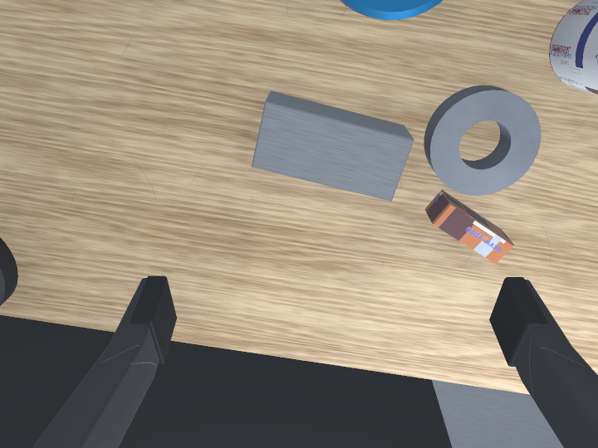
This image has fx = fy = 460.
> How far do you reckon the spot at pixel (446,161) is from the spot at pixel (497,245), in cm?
7
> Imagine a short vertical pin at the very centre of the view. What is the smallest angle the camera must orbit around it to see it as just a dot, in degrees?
26
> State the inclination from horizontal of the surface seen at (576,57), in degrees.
90
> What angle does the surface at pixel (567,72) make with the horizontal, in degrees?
90
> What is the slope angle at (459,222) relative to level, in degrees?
0
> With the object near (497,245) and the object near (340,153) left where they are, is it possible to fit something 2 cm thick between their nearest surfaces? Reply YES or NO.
YES
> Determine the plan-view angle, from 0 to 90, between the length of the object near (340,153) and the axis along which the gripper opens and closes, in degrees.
14
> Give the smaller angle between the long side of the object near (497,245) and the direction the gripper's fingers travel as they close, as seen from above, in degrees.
33
